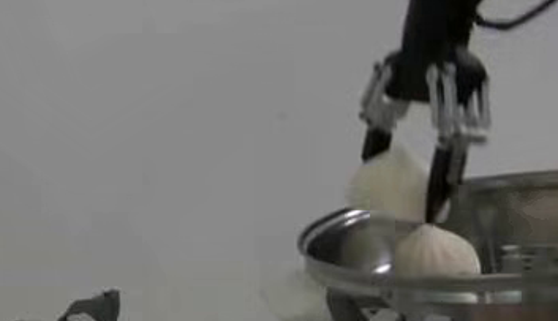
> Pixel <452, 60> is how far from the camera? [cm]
39.6 cm
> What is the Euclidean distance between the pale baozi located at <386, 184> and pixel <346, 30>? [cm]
35.7 cm
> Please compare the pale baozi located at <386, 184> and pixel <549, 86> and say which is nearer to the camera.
the pale baozi located at <386, 184>
